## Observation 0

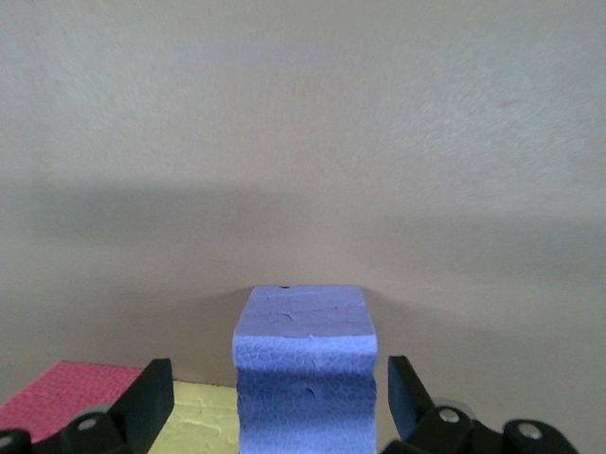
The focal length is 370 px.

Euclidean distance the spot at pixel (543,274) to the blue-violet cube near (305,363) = 14.5 cm.
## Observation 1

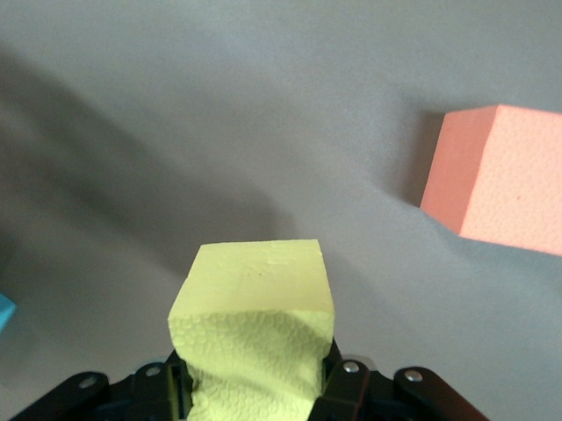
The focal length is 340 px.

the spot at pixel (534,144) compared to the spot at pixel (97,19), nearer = The spot at pixel (534,144).
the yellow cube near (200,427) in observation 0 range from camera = 18.3 cm.
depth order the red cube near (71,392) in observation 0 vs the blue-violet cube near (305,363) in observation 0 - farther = The red cube.
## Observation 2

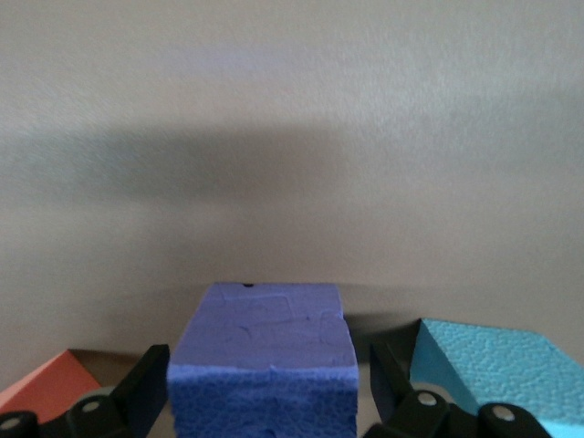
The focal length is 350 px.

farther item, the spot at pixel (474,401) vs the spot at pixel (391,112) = The spot at pixel (391,112).
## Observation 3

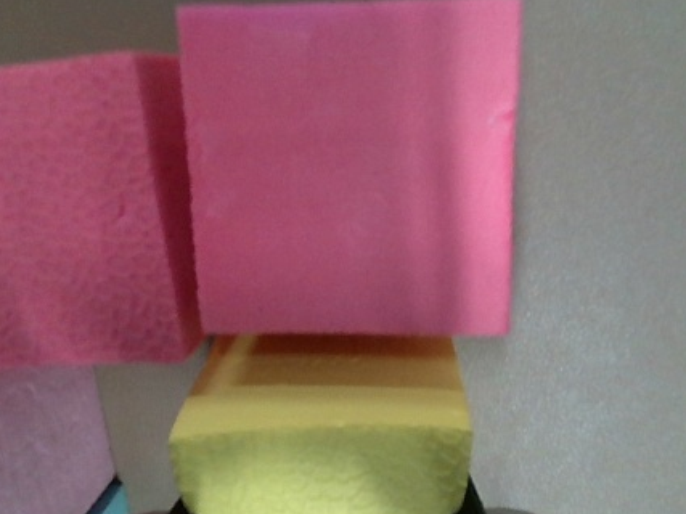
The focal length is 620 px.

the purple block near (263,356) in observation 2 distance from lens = 11.2 cm.
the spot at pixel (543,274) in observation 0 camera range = 19.9 cm.
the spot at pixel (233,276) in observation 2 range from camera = 15.8 cm.
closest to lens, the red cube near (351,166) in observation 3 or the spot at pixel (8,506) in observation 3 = The red cube near (351,166) in observation 3.
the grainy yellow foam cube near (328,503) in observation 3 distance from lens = 11.8 cm.
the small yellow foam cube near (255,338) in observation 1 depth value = 11.6 cm.
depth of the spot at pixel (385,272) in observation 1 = 22.6 cm.
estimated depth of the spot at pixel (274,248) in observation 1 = 15.1 cm.
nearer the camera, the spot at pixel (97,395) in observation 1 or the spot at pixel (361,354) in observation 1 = The spot at pixel (97,395) in observation 1.
